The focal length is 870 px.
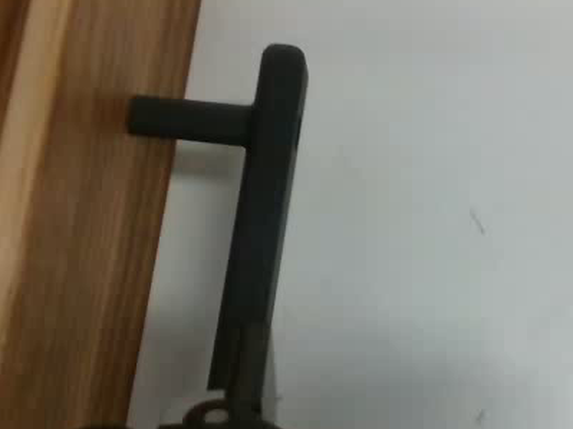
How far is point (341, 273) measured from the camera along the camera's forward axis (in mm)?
323

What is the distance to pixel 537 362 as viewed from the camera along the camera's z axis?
1.000ft

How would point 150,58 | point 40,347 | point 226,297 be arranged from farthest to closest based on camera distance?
1. point 150,58
2. point 226,297
3. point 40,347

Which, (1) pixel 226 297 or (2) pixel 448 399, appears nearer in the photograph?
(1) pixel 226 297

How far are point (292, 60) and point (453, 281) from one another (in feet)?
0.337

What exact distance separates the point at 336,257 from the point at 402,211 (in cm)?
3.0

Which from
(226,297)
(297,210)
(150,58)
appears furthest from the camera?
(297,210)

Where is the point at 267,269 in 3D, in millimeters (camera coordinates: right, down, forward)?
(-6, 16, 260)

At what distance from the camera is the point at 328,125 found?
0.338 meters

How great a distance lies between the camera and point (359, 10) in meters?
0.348

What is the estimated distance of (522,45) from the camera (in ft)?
1.098

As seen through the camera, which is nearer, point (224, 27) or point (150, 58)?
point (150, 58)

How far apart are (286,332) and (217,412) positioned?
0.614 ft

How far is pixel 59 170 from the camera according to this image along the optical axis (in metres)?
0.234

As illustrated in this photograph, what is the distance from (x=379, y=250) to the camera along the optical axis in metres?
0.323

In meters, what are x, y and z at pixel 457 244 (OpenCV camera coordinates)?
(0.063, 0.011, 0.319)

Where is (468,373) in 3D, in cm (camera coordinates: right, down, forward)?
(6.5, 5.7, 30.7)

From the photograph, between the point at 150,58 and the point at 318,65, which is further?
the point at 318,65

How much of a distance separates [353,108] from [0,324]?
17.2 cm

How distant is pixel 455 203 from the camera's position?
32.4cm

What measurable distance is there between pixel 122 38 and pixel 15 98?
0.187ft

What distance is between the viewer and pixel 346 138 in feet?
1.103

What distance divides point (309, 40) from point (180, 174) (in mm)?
74
